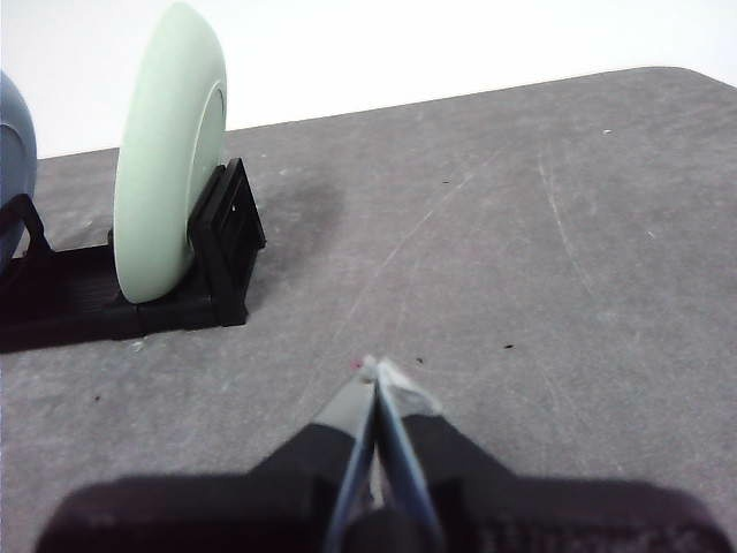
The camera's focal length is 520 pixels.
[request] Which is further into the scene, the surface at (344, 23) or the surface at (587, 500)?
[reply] the surface at (344, 23)
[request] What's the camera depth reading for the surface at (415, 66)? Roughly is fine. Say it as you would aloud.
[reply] twenty-eight inches
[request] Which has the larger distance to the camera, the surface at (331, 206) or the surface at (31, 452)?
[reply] the surface at (331, 206)
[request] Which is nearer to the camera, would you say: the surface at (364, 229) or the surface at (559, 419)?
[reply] the surface at (559, 419)
